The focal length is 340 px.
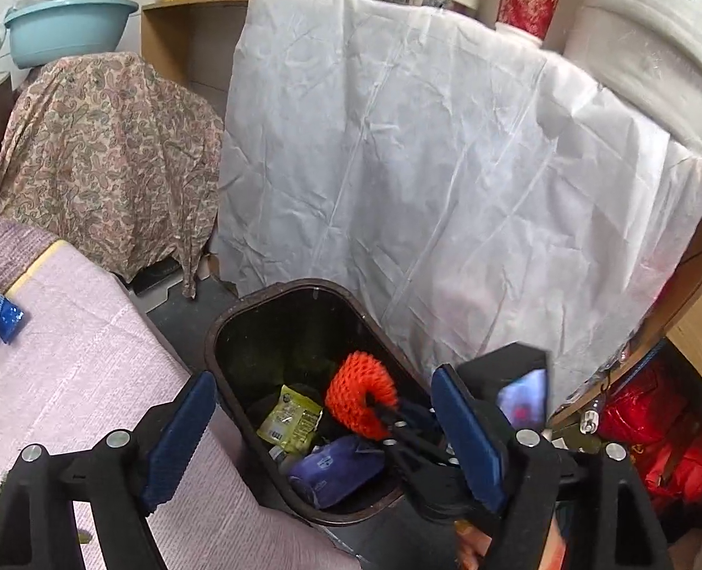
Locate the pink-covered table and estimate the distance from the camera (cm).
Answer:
(75, 380), 15.5 cm

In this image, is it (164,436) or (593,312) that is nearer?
(164,436)

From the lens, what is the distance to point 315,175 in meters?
0.50

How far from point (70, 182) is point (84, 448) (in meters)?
0.64

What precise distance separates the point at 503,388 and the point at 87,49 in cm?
86.5

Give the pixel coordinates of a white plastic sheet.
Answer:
(432, 159)

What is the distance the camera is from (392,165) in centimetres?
40.6

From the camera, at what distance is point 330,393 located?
32.5 cm

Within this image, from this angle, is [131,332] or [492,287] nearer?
[131,332]

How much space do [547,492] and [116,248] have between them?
0.85m

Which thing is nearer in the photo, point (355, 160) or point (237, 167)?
point (355, 160)

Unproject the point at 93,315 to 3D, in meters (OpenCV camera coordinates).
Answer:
(-0.182, 0.023, 0.188)

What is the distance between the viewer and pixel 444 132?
34.9cm

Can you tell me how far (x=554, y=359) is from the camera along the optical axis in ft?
1.12

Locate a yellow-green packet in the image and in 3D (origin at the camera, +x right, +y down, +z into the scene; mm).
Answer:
(289, 417), at (-114, 256, 608)

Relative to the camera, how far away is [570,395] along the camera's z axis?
37.5cm

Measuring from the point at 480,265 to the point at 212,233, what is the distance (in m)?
0.80

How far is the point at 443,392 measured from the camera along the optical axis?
106 millimetres

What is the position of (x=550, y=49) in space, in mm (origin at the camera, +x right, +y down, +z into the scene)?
(256, -288, 286)

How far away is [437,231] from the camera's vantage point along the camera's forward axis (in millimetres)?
397

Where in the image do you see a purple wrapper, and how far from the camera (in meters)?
[336,468], 0.482 meters

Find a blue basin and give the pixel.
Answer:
(65, 27)

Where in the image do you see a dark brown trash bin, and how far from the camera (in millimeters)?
(235,313), 412 millimeters
